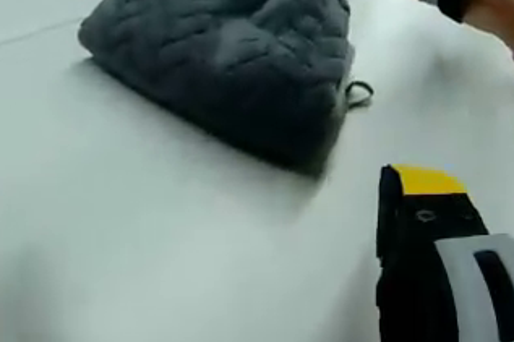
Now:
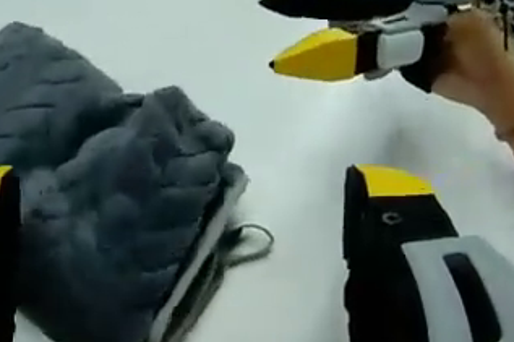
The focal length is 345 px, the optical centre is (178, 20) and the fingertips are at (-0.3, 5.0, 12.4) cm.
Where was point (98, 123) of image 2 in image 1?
out of view
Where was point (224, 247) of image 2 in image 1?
[346, 93]
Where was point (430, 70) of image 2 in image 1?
[461, 4]
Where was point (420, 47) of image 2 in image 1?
out of view
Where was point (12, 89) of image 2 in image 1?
out of view
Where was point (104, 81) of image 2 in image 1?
out of view
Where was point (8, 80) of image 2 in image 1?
out of view
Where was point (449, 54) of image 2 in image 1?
out of view
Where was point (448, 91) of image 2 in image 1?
[475, 21]
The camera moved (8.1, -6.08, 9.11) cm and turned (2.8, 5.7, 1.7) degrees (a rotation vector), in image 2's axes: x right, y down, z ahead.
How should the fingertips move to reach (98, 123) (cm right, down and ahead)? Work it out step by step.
Match in image 1: out of view, so can't triangulate
Depth by eye ≈ 15.8 cm
Right of the camera ≈ -3.9 cm
Down from the camera ≈ 5.0 cm
Offset = (right, down, depth) − fingertips = (-3.9, 5.0, 15.8) − (-0.3, 5.0, 12.4) = (-3.6, 0.0, 3.4) cm
Between the fingers? no
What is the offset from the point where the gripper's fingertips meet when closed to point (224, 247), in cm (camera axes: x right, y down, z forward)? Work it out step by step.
Match in image 1: (346, 93)
Lens distortion: too large to triangulate
Depth by eye ≈ 16.3 cm
Right of the camera ≈ 2.6 cm
Down from the camera ≈ 12.8 cm
Offset = (right, down, depth) − fingertips = (2.6, 12.8, 16.3) − (-0.3, 5.0, 12.4) = (2.9, 7.8, 3.9) cm
Between the fingers? no
